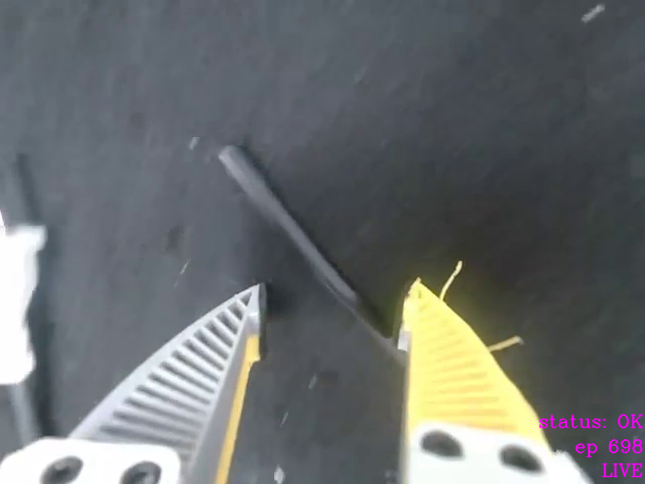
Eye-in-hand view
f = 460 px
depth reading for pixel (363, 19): 0.096 m
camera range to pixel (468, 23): 0.098 m
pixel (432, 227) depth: 0.117 m
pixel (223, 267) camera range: 0.116 m
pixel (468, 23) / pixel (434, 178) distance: 0.034 m
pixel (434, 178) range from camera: 0.112 m
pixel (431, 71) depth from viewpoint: 0.102 m
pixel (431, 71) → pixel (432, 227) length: 0.038 m
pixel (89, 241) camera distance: 0.110 m
